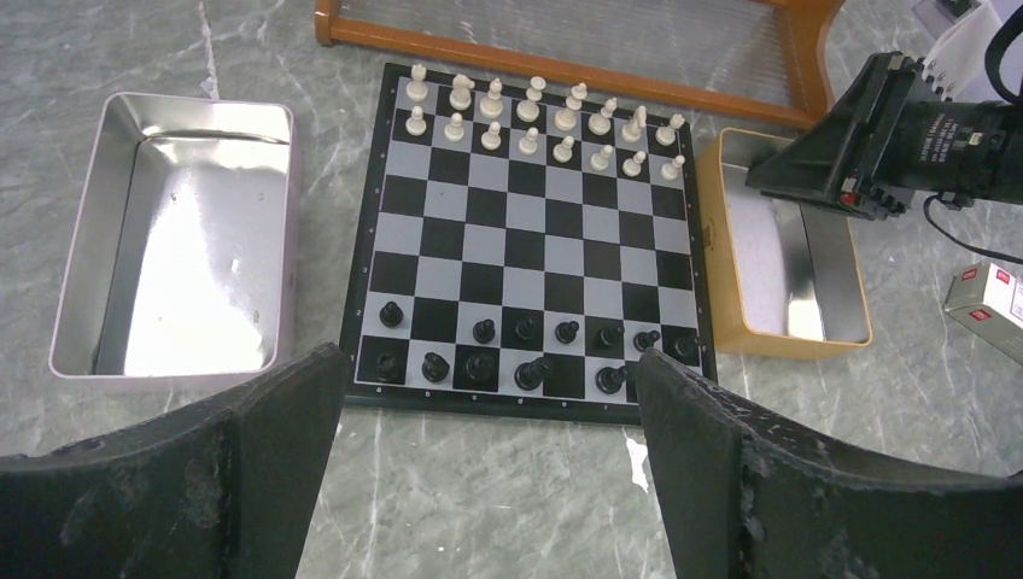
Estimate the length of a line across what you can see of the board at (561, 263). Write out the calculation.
Actual size ≈ 27.7 cm
Edges: (358, 232), (705, 286)
Apparent size = √((705 - 358)² + (286 - 232)²) = 351 px
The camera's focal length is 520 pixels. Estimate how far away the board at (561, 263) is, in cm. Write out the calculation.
Depth = focal length · actual size / apparent size = 520 · 27.7 / 351 = 41.0 cm
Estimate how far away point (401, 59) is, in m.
0.455
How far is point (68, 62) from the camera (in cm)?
38.9
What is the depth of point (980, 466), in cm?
44.7
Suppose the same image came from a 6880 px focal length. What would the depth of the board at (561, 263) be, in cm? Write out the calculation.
Depth = focal length · actual size / apparent size = 6880 · 27.7 / 351 = 543.0 cm
